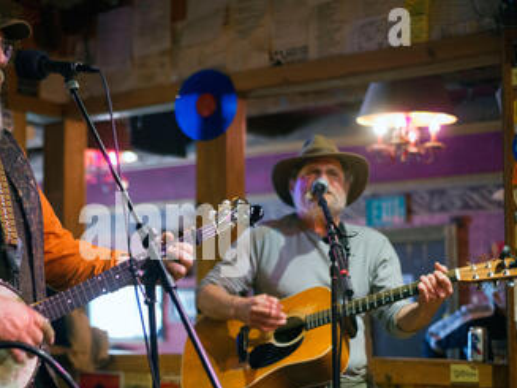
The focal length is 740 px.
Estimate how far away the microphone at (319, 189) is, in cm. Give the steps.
Edges: (319, 177), (319, 198)
Physical size across the line of sight ≈ 7.9 cm
Apparent size = 198 - 177 = 21 px
Depth = focal length * physical size / apparent size = 740 * 7.9 / 21 = 278.4 cm
